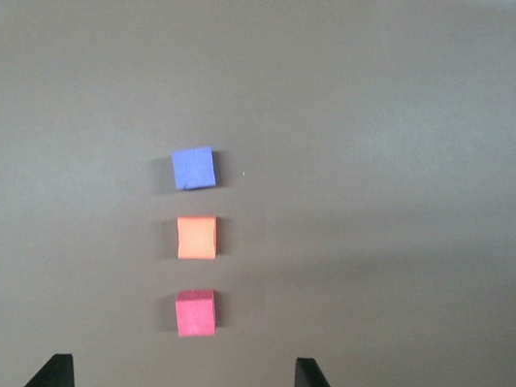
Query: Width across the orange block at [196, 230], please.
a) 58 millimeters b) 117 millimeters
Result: a
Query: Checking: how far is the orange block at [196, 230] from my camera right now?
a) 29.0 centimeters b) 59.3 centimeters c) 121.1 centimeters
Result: b
